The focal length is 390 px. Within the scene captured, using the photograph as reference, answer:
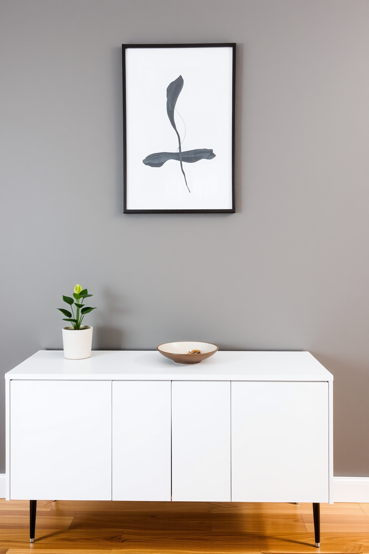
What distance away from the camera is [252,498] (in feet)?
5.03

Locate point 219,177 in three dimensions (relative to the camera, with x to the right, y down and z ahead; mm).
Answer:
(163, -467, 1845)

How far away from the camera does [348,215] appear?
6.08 feet

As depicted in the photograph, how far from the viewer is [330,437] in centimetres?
153

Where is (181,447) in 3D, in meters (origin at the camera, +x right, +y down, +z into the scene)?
(-0.01, 0.66, 1.54)

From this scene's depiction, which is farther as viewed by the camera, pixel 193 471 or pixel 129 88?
pixel 129 88

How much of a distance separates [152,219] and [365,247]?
1.02m

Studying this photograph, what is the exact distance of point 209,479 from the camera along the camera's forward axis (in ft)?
5.04

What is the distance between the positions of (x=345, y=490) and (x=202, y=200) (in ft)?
5.03

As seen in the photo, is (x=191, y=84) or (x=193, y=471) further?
(x=191, y=84)

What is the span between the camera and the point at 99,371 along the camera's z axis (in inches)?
61.7

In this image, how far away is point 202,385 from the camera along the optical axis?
5.02 feet

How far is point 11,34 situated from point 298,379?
6.57ft

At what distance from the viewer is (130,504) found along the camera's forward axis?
187cm

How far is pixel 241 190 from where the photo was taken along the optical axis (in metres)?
1.86

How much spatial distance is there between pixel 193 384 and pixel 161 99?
1285 mm

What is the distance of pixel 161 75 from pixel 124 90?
187mm

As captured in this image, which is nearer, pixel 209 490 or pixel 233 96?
pixel 209 490

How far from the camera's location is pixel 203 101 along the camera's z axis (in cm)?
183

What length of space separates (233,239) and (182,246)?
245 millimetres

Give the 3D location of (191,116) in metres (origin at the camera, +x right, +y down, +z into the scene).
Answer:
(0.03, -0.75, 1.84)
